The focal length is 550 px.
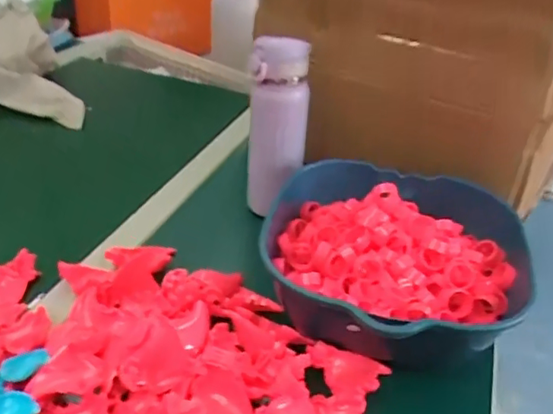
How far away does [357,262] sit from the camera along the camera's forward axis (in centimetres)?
51.5

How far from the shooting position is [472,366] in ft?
1.654

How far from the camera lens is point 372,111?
0.773 m

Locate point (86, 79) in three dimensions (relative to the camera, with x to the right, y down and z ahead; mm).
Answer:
(-389, -263, 1134)

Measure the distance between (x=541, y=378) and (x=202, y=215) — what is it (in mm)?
1075

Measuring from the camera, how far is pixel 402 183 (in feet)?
2.092

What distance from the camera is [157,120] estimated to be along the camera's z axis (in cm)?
116.2

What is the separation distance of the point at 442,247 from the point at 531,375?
3.399ft

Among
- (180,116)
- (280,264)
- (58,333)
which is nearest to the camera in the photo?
(58,333)

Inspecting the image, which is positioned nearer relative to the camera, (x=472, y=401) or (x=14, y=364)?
(x=14, y=364)

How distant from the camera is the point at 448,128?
32.62 inches

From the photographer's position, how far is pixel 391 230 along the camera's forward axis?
0.540 meters

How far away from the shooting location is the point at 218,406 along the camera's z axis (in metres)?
0.440

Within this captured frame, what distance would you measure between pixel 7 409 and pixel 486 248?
462 mm

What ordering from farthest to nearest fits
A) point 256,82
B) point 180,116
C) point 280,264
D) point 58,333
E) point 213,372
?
1. point 180,116
2. point 256,82
3. point 280,264
4. point 58,333
5. point 213,372

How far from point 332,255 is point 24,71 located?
0.644 metres

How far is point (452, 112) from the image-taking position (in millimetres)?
772

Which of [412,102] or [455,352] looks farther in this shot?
[412,102]

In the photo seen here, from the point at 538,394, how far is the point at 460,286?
1.034m

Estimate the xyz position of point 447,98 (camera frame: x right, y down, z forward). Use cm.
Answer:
(22.2, -14.2, 72.0)

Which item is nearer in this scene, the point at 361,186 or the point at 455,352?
the point at 455,352

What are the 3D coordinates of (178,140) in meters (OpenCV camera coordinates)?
(-0.214, -0.145, 1.209)

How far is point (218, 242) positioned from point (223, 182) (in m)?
0.124
